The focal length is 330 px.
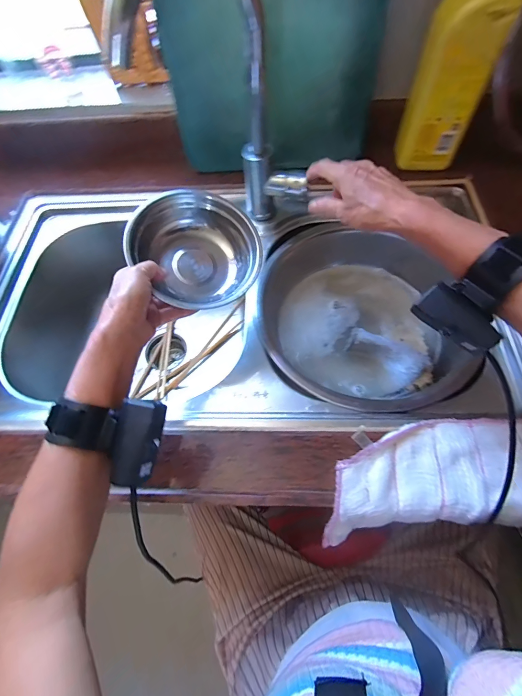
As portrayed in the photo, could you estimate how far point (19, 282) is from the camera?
53.0cm

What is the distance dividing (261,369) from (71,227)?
0.429 m

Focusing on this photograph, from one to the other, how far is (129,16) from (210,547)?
2.159 feet

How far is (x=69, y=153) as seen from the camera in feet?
2.013

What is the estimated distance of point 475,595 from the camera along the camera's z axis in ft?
1.530

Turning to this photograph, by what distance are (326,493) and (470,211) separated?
1.639ft

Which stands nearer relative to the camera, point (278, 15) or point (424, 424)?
point (424, 424)

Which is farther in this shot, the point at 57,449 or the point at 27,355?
the point at 27,355

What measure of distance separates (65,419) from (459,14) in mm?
608

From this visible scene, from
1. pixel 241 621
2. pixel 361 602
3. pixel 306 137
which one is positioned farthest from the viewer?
pixel 306 137

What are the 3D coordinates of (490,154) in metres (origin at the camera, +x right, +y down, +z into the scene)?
(0.389, -0.328, 0.563)

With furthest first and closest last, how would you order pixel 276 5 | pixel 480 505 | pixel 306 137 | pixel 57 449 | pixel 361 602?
1. pixel 306 137
2. pixel 276 5
3. pixel 361 602
4. pixel 480 505
5. pixel 57 449

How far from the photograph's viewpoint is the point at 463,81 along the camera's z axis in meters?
0.448

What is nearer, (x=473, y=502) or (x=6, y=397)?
(x=473, y=502)

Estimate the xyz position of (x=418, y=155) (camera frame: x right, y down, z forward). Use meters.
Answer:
(0.254, -0.312, 0.536)

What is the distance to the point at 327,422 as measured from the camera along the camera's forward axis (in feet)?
1.272

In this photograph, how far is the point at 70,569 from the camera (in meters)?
0.238

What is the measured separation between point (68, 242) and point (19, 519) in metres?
0.478

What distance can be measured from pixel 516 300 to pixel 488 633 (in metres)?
0.497

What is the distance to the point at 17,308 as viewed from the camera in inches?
20.28

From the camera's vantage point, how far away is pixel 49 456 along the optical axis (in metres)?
0.254

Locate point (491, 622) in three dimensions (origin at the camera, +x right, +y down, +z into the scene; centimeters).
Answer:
(32.8, 39.0, 47.2)

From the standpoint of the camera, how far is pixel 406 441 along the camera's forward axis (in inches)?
14.00
